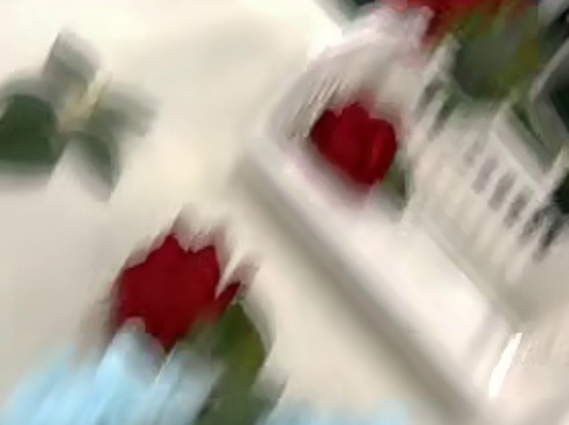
**Question:** Find the true width of the red rose located at (363, 150).
**Answer:** 0.081 meters

